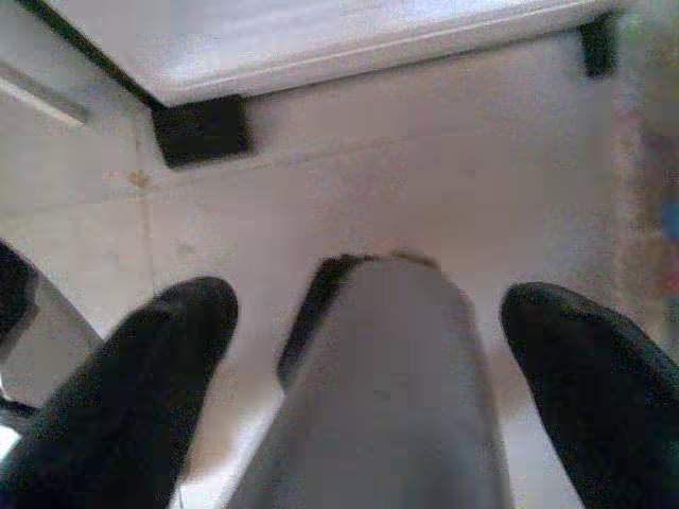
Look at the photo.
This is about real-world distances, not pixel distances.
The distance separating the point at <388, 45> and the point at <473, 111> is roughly 14.3 centimeters.
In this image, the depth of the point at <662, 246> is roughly 48.8 centimeters.
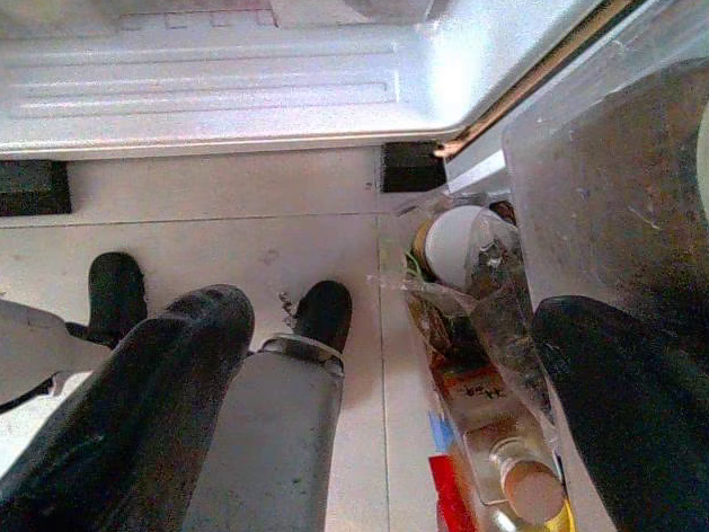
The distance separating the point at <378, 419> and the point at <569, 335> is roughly 59.8 centimeters.
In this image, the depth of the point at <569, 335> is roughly 8.7 centimeters.
